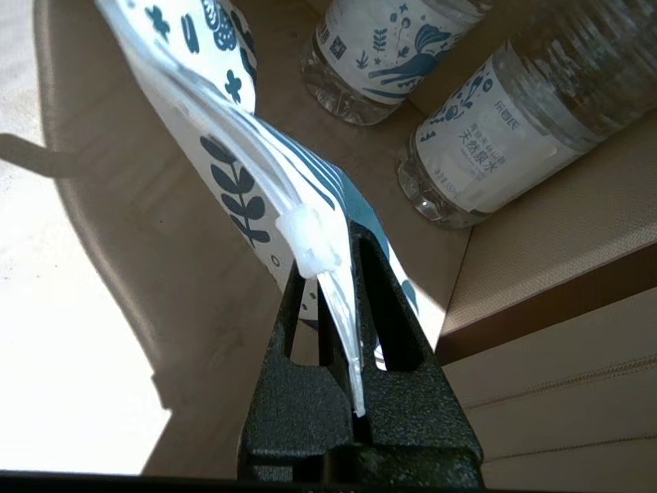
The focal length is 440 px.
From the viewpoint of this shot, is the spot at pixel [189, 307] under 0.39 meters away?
yes
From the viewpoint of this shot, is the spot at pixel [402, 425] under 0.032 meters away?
no
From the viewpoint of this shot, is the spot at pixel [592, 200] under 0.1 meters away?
no
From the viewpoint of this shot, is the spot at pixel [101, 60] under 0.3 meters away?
yes
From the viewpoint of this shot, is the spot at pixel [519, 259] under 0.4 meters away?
yes
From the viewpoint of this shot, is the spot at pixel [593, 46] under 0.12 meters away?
no
